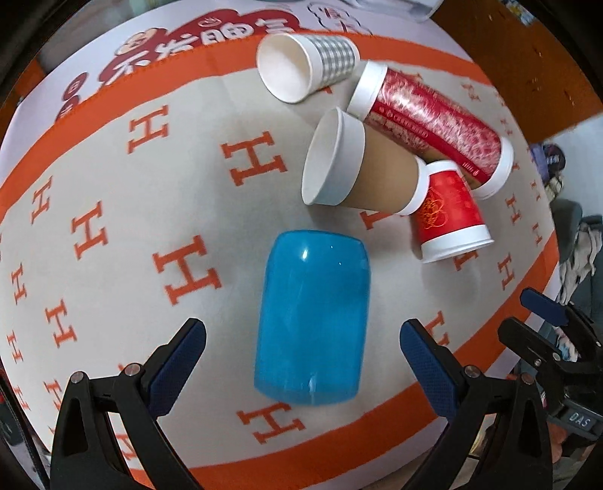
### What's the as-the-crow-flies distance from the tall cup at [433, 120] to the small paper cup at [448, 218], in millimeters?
93 millimeters

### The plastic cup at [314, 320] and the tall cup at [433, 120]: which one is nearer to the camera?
the plastic cup

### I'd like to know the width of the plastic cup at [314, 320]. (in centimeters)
7.6 centimeters

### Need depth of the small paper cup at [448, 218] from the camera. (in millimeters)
165 millimeters

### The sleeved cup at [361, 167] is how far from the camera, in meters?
0.145 meters

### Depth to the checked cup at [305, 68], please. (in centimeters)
16.1 centimeters

